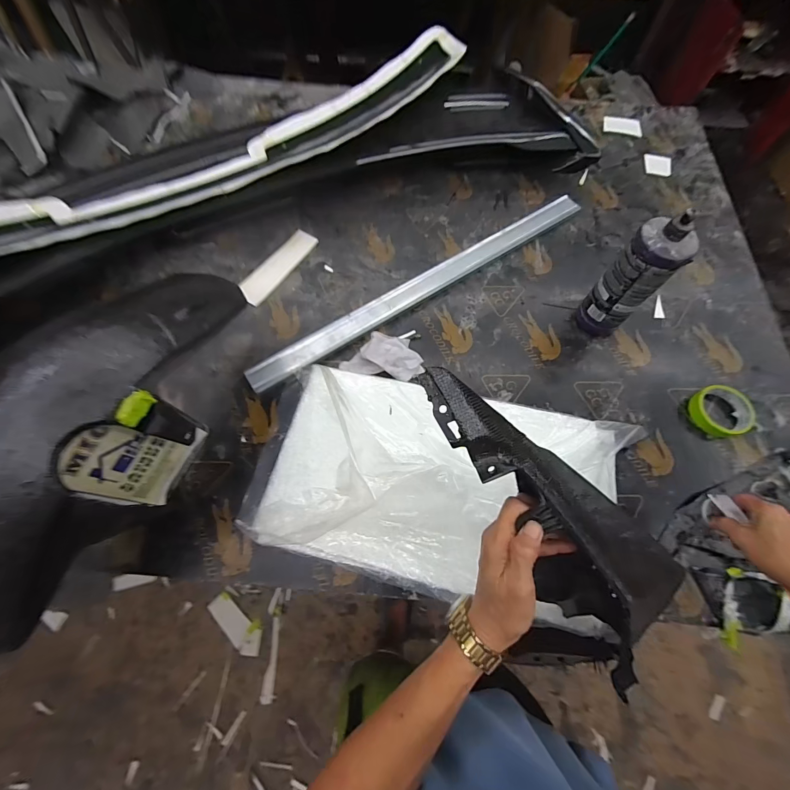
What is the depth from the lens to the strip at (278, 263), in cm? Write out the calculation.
Edge pixels: (245, 299), (313, 236)
Real size across the line of sight ≈ 19.0 cm
Size in the image = √((313 - 245)² + (299 - 236)²) = 93 px
Focal length ≈ 360 px
Distance from the camera = focal length × real size / size in the image = 360 × 19.0 / 93 = 73.5 cm
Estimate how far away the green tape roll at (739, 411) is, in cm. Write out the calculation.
Edge pixels: (685, 411), (755, 411)
Real size across the line of sight ≈ 12.2 cm
Size in the image = 755 - 685 = 70 px
Distance from the camera = focal length × real size / size in the image = 360 × 12.2 / 70 = 62.7 cm
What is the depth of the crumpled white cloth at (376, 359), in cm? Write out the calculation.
Edge pixels: (340, 362), (418, 375)
Real size across the line of sight ≈ 14.5 cm
Size in the image = √((418 - 340)² + (375 - 362)²) = 79 px
Distance from the camera = focal length × real size / size in the image = 360 × 14.5 / 79 = 66.1 cm
